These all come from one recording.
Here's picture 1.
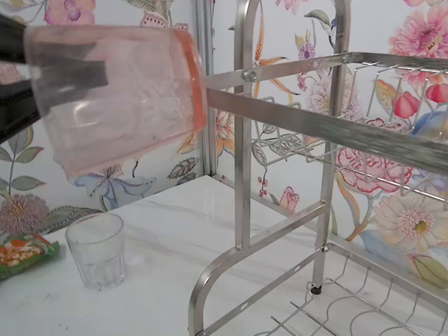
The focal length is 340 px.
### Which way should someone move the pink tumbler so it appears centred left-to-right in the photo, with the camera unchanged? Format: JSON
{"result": "right"}

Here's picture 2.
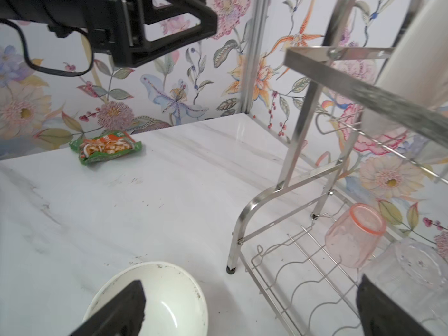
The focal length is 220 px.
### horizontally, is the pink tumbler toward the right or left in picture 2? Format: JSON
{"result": "right"}

